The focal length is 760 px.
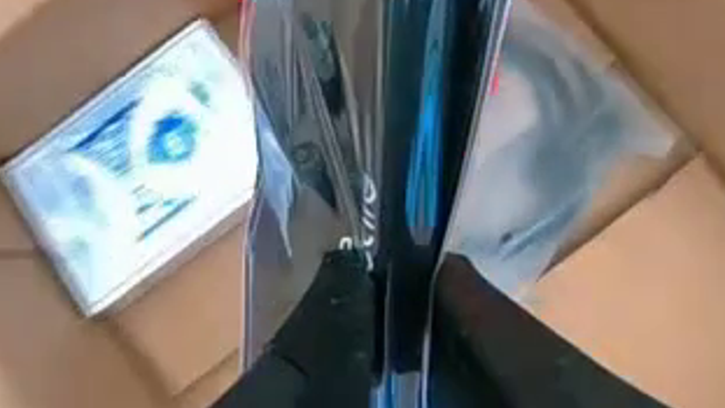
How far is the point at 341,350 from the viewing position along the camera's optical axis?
0.246 ft

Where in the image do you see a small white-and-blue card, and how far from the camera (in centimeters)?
(141, 190), 26.7 centimeters

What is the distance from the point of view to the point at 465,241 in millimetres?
270

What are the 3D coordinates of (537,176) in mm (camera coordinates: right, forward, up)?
(61, 268, 10)

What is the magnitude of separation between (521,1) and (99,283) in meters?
0.181

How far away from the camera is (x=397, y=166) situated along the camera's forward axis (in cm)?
9.6

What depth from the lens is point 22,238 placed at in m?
0.263

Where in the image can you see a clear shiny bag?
[388, 19]

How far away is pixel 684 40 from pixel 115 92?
18.9 cm

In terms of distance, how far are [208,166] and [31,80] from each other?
6.6cm

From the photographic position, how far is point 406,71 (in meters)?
0.092

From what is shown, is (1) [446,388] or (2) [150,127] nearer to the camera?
(1) [446,388]

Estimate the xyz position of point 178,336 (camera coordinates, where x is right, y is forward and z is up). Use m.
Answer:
(-0.068, 0.277, -0.048)

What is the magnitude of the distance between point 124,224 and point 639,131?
18.4 cm

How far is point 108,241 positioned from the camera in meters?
0.267

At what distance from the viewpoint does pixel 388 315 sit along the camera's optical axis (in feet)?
0.305

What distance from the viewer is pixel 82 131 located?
0.880 feet

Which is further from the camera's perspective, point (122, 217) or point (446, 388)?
point (122, 217)
